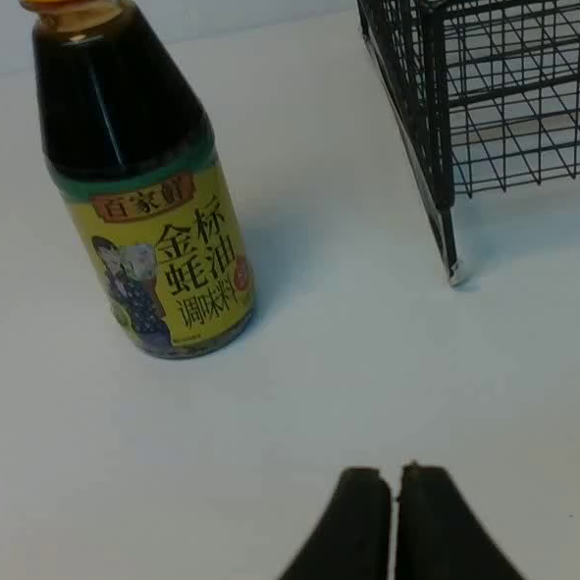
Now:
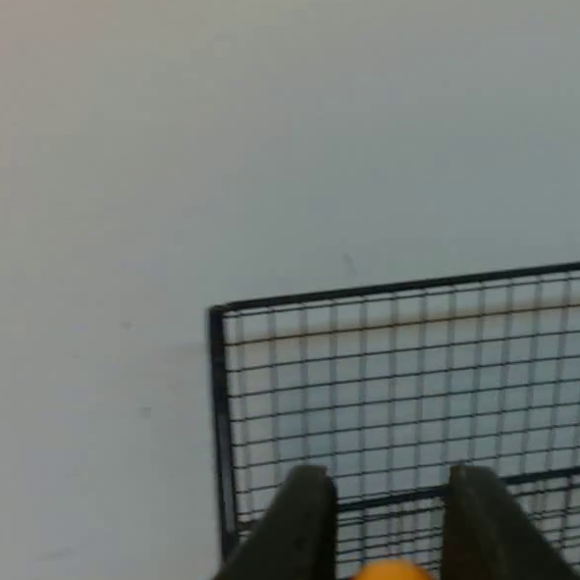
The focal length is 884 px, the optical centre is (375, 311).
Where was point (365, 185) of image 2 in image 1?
out of view
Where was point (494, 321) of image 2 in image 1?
out of view
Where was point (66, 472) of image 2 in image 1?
out of view
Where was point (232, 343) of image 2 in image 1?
out of view
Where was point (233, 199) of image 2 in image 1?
out of view
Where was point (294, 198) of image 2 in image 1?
out of view
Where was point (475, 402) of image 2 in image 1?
out of view
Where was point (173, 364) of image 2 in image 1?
out of view
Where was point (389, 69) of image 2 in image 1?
out of view
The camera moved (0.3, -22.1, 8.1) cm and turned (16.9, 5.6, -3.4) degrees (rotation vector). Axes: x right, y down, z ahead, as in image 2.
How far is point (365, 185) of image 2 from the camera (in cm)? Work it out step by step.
Same point in image 1: out of view, so can't triangulate
Depth ≈ 39.3 cm
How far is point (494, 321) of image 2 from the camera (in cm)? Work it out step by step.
Same point in image 1: out of view, so can't triangulate
Depth ≈ 43.9 cm
